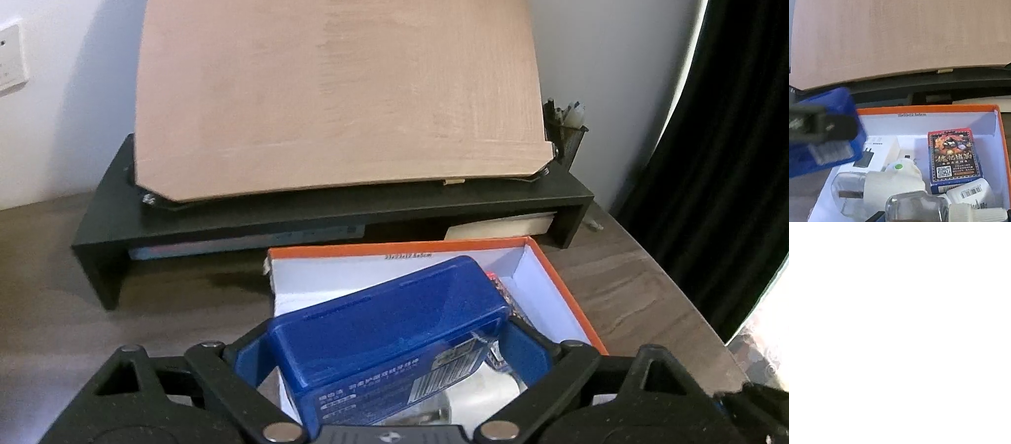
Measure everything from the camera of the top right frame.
**Question:** Estimate the camera's range to the point at (823, 128).
**Answer:** About 0.111 m.

**Question:** Which is further into the scene, the point at (968, 122) or the point at (814, 29)?
**Answer:** The point at (814, 29) lies farther out.

**Question:** Camera distance of the point at (893, 185)?
**Answer:** Somewhere near 0.211 m.

**Question:** Estimate the true distance between the point at (886, 188) and the point at (893, 185).
**Answer:** That's roughly 0.007 m.

**Question:** nearer the camera? the point at (882, 78) or the point at (886, 188)
**Answer:** The point at (886, 188) is nearer.

**Question:** So how far away from us is the point at (834, 31) in this picture?
**Answer:** Somewhere near 0.380 m.

